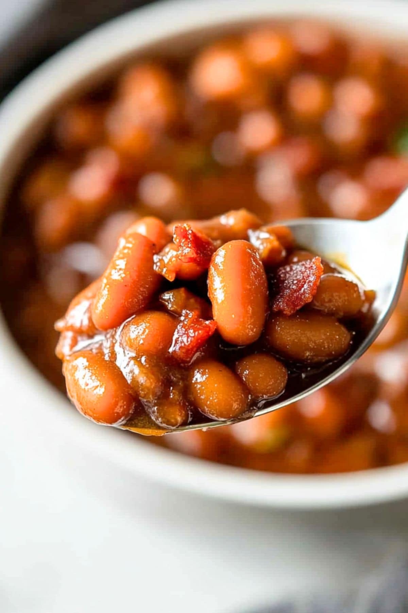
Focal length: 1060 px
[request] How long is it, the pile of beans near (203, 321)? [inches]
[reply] 2.0
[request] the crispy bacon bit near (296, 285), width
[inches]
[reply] 0.3
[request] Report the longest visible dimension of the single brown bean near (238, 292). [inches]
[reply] 0.6
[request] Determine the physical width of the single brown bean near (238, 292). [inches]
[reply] 0.3
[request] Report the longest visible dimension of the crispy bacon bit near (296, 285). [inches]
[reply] 0.4
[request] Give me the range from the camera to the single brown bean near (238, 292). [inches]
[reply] 6.3
